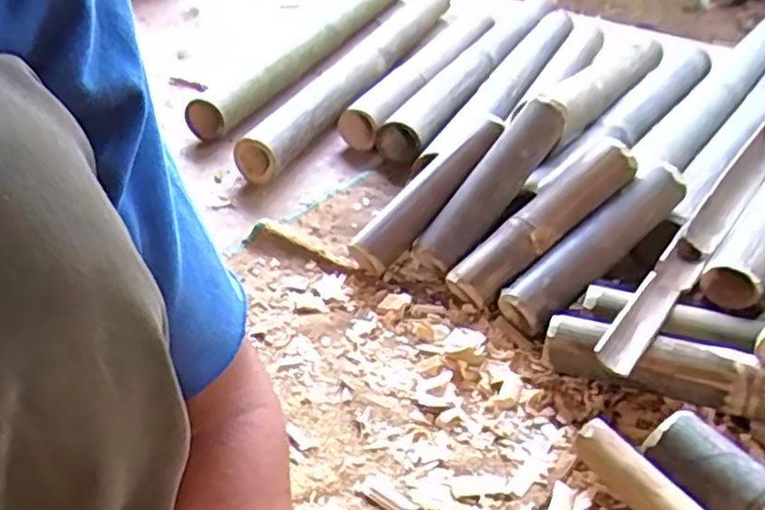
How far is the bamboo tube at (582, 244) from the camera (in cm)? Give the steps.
Edges: (510, 322), (675, 168)
Real span ~ 25.3 cm
Apparent span = sqrt((675 - 510)**2 + (322 - 168)**2) = 226 px
Focal length ~ 650 px
Distance = focal length * real span / apparent span = 650 * 25.3 / 226 = 72.8 cm
